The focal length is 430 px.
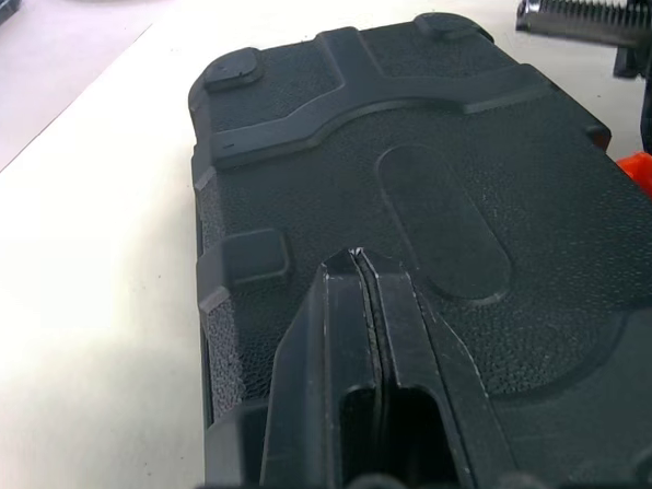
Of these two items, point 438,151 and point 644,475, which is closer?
point 644,475

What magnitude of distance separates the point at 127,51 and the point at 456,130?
27.2 cm

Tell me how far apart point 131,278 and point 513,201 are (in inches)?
5.97

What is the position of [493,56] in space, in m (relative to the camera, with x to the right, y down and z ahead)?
(0.064, -0.072, 0.163)

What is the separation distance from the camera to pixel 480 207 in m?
0.114

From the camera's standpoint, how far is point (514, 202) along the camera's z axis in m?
0.114

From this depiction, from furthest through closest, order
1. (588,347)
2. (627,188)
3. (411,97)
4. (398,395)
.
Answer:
(411,97) → (627,188) → (588,347) → (398,395)

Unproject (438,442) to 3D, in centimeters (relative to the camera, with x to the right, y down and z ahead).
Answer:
(1.4, 2.5, 5.5)

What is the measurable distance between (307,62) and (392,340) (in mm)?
140

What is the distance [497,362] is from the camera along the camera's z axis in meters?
0.089

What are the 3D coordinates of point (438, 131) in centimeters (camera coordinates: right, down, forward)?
(3.5, -3.5, 13.5)

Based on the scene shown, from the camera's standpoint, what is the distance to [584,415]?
0.081 meters

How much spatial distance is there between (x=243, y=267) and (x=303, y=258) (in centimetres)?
1.5

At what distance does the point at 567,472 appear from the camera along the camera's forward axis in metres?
0.075

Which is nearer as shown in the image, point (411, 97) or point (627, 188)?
point (627, 188)

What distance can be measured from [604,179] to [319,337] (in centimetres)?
10.0

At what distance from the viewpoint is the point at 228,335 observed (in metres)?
0.102

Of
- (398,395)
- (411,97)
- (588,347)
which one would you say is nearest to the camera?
(398,395)

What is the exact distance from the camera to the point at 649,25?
0.146m

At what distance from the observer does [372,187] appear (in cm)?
12.2

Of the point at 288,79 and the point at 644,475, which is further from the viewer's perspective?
the point at 288,79

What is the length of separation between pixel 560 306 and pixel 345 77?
0.108 metres

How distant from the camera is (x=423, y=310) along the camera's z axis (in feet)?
0.230
